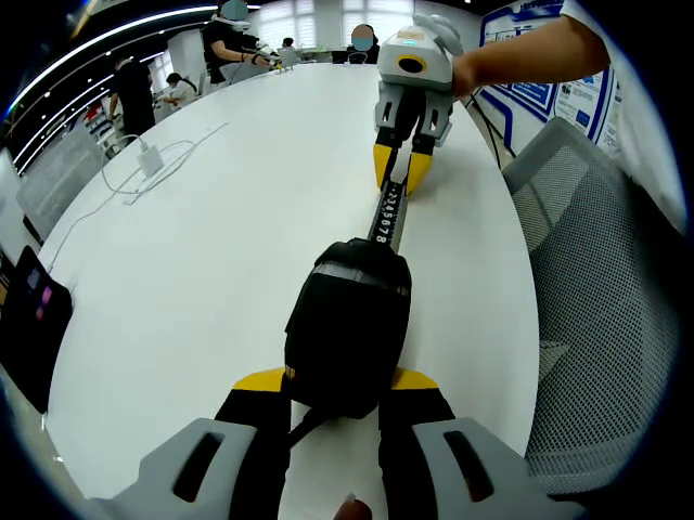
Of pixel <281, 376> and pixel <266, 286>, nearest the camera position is pixel <281, 376>.
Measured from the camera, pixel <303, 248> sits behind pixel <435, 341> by 50 mm.
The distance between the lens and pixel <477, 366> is 137 mm.
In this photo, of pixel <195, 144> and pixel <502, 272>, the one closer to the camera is pixel <502, 272>.
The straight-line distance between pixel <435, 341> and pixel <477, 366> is 41 mm.
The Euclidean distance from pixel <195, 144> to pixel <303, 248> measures 401 mm.
